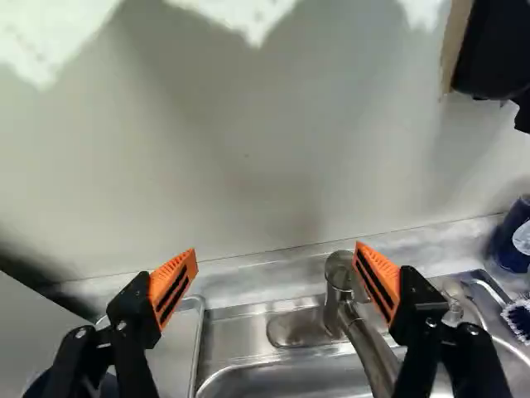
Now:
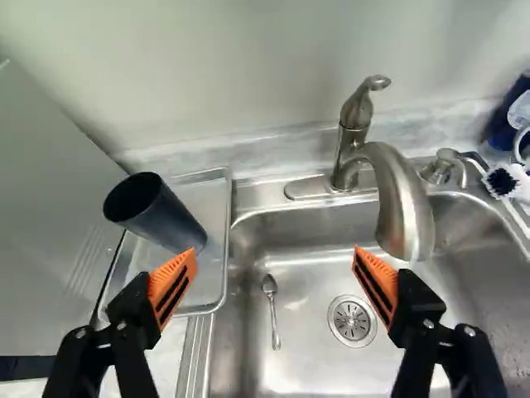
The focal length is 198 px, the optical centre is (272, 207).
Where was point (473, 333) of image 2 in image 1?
on the gripper
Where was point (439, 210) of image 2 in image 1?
hidden
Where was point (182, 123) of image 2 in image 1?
[147, 255]
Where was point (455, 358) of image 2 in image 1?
on the gripper
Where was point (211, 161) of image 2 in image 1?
hidden
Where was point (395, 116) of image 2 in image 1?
[387, 241]
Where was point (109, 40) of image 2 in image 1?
[60, 191]
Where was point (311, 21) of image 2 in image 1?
[284, 171]
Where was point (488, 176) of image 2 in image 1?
[508, 311]
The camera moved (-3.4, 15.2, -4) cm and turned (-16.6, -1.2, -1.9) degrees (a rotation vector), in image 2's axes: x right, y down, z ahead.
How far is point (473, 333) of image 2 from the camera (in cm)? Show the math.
Match in image 1: it moves with the camera, so can't triangulate
Depth ≈ 9.6 cm
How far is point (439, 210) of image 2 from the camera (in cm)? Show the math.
Match in image 1: hidden, so can't triangulate
Depth ≈ 42.7 cm
